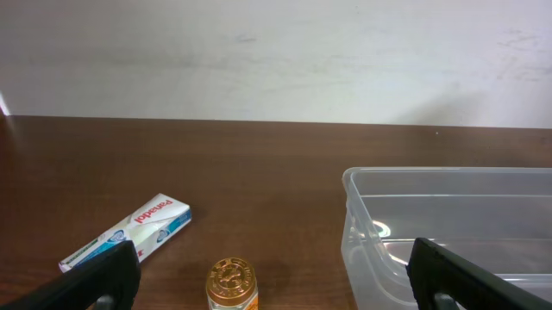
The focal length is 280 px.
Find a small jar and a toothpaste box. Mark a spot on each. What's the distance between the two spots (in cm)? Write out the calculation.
Small jar: at (230, 287), depth ≈ 21.8 cm
Toothpaste box: at (159, 219), depth ≈ 31.1 cm
Offset across the image ≈ 10.0 cm
Depth offset = 31.1 - 21.8 = 9.3 cm
Total distance = √(offset across the image² + depth offset²) = √(10.0² + 9.3²) = 13.7 cm
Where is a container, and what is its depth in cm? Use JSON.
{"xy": [478, 209], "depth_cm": 31.3}
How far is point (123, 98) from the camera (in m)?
0.613
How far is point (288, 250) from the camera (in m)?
0.317
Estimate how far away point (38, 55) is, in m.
0.566
